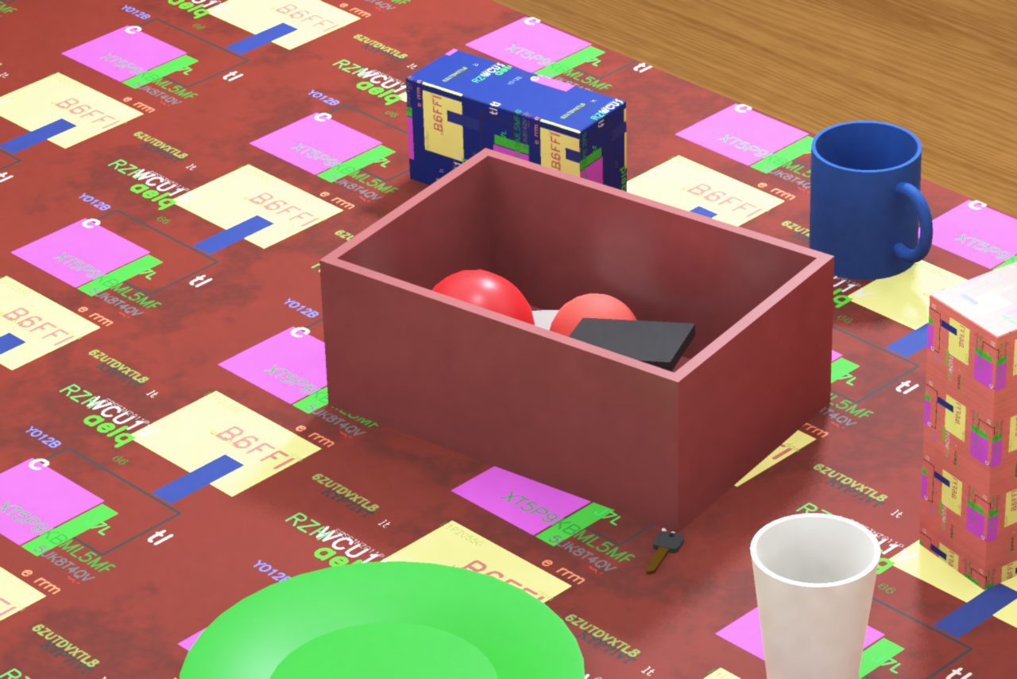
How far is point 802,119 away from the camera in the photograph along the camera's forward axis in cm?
481.5

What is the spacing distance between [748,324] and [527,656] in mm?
292

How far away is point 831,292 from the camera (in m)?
2.46

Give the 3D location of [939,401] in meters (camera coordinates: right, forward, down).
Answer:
(0.280, 2.280, 0.041)

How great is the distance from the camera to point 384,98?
2938 mm

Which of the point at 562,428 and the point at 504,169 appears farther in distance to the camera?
the point at 504,169

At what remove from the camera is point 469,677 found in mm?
2230

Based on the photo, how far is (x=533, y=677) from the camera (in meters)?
2.22

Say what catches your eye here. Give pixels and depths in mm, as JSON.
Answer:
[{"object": "key", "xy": [663, 549], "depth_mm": 2349}, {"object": "mug", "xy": [868, 199], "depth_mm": 2622}]

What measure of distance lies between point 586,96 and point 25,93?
0.52m

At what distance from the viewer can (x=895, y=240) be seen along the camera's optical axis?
264.5 cm

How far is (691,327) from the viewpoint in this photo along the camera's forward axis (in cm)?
244.9

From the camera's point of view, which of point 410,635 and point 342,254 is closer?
point 410,635

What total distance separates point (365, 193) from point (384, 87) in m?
0.19

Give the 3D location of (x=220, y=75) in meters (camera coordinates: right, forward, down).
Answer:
(-0.245, 2.982, -0.224)

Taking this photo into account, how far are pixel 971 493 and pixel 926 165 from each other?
244.7cm

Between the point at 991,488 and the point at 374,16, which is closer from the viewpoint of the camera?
the point at 991,488

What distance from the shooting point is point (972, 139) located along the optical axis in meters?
4.75
